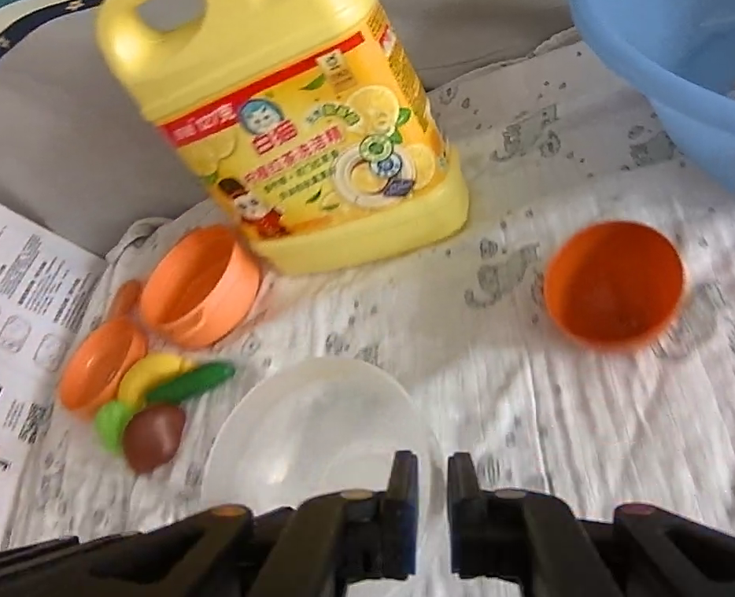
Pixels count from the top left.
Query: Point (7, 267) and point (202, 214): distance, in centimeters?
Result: Approximately 28.9 cm.
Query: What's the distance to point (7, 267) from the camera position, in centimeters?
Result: Maybe 59.5 cm.
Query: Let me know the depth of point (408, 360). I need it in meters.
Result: Somewhere near 0.319 m.
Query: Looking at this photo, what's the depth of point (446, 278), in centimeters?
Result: Around 34.0 cm.
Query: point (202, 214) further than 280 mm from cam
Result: yes
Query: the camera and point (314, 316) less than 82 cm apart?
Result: yes
